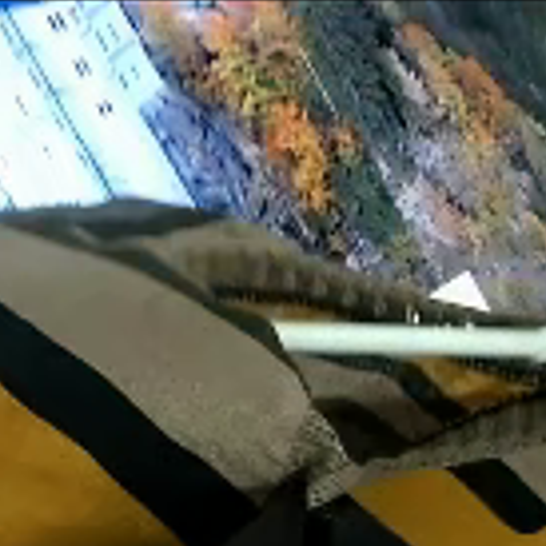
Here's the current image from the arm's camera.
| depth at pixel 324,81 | 57.4 centimetres |
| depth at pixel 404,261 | 57.2 centimetres |
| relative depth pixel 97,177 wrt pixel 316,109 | -9.1 centimetres |
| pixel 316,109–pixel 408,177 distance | 7.2 centimetres |
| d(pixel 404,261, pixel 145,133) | 17.4 centimetres |
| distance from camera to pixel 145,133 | 49.5 centimetres |
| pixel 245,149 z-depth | 52.9 centimetres |
